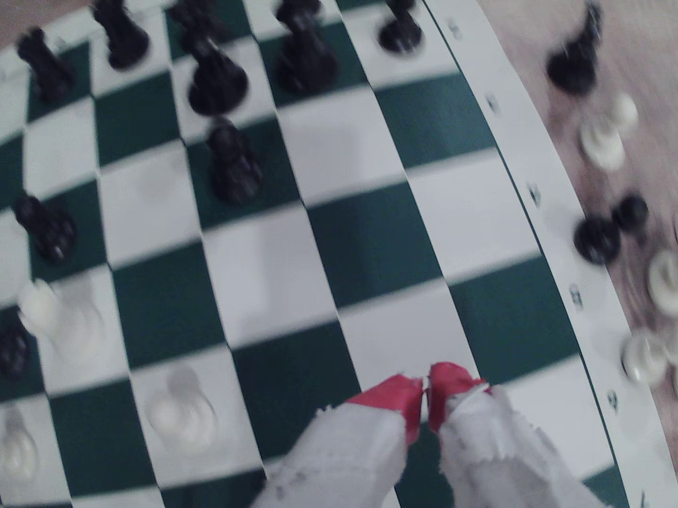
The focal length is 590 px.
How do the surface at (x=648, y=374) and the surface at (x=352, y=121) compare, which is closer to the camera?
1: the surface at (x=352, y=121)
2: the surface at (x=648, y=374)
2
How do the surface at (x=201, y=381) and the surface at (x=171, y=88) compare, which is closer to the camera?
1: the surface at (x=201, y=381)
2: the surface at (x=171, y=88)
1
Camera distance of the surface at (x=263, y=112)?
1: 125 mm
2: 212 mm
2
How far away from the viewer does the surface at (x=105, y=206) sit?
1: 412 mm
2: 201 mm
2
